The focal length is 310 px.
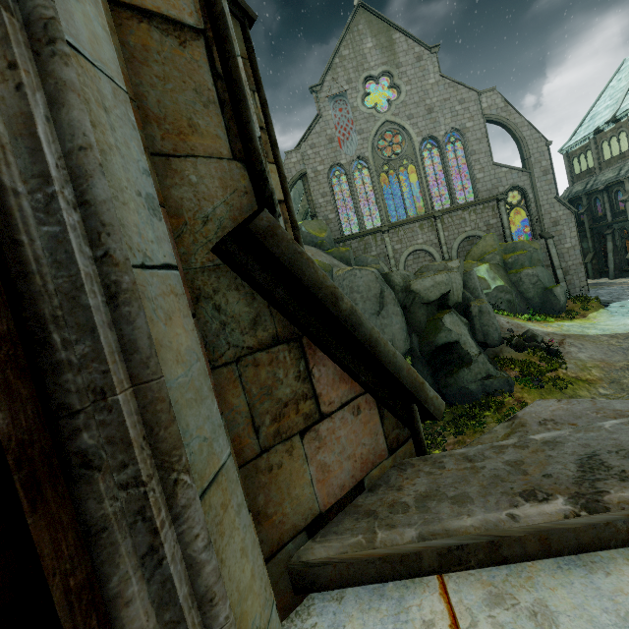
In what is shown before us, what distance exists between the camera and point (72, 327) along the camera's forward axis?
719 millimetres

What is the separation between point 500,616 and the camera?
125 centimetres

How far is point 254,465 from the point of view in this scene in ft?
4.72

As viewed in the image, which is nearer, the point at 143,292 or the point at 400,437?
the point at 143,292

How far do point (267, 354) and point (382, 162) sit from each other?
32511 mm

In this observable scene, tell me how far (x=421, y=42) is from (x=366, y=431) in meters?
37.7

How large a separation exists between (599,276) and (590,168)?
37.0 feet

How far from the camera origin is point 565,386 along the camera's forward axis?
15.0m

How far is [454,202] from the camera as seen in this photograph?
29.4m

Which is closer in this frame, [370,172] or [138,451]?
[138,451]

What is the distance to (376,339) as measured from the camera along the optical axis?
6.20ft

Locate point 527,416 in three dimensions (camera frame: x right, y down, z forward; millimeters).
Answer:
(1502, 718, 2221)

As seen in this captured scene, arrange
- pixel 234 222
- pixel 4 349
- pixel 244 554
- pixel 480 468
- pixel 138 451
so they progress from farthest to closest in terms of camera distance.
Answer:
pixel 480 468 > pixel 234 222 > pixel 244 554 > pixel 138 451 > pixel 4 349

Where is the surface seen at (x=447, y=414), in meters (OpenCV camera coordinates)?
(6.56, 4.91, 15.48)

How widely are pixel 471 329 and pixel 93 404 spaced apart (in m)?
20.5

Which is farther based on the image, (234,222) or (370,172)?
(370,172)

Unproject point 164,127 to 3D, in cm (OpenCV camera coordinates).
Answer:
(-64, -80, 135)

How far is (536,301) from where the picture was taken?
25328 millimetres

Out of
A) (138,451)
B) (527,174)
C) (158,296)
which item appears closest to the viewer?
(138,451)

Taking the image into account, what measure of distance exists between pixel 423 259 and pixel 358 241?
6447mm

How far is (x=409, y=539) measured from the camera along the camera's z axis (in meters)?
1.45

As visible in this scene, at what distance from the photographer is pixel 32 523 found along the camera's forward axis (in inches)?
22.4

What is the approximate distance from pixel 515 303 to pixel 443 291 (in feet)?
39.0
